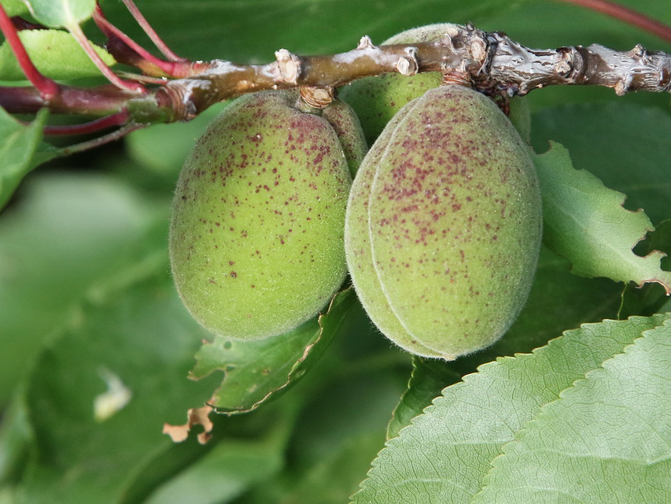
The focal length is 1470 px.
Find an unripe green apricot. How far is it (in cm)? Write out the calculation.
Position in the image: (445, 225)
Endpoints: (435, 357), (454, 84)
Size in the image = √((454 − 435)² + (357 − 84)²) = 274 px
Real size ≈ 3.8 cm
Distance from the camera = focal length × real size / size in the image = 1470 × 3.8 / 274 = 20.4 cm
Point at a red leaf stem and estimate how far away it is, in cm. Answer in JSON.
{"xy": [1, 17], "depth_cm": 19.4}
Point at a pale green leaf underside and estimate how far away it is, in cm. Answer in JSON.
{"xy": [476, 430], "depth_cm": 21.5}
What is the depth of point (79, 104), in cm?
19.9
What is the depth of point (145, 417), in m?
0.30
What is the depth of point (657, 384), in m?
0.21
